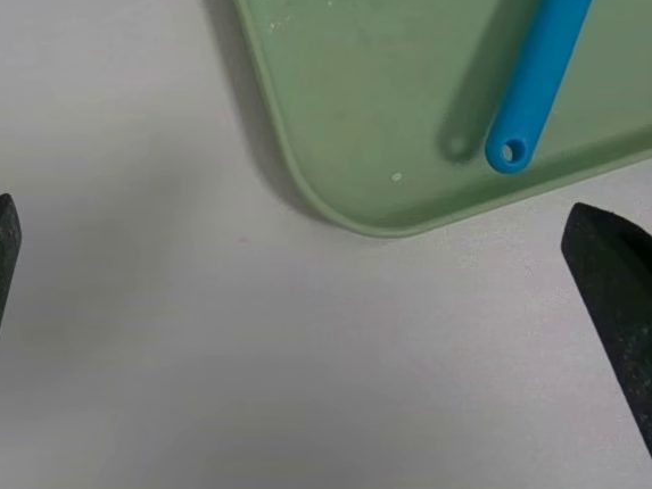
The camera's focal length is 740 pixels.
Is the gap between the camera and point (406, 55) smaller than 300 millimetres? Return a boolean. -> true
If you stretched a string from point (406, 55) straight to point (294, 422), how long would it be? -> about 120 millimetres
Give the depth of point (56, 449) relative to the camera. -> about 217 millimetres
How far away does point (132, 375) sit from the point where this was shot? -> about 220 millimetres
